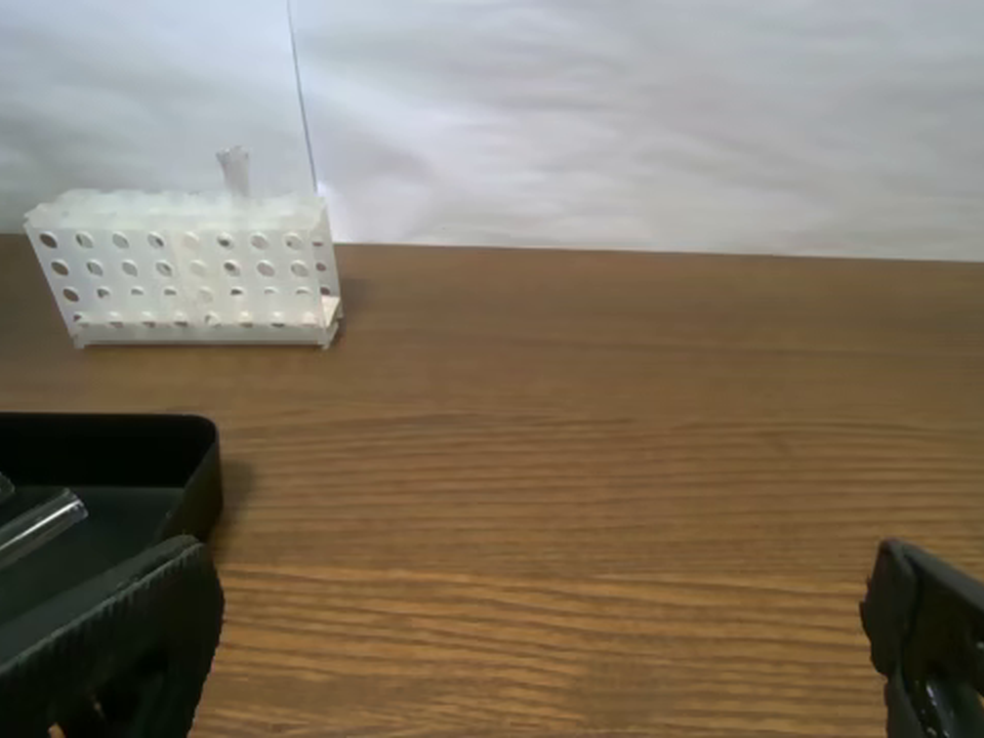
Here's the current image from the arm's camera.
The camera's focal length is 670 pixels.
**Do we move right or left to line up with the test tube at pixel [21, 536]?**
Left

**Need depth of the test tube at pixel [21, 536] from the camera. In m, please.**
About 0.304 m

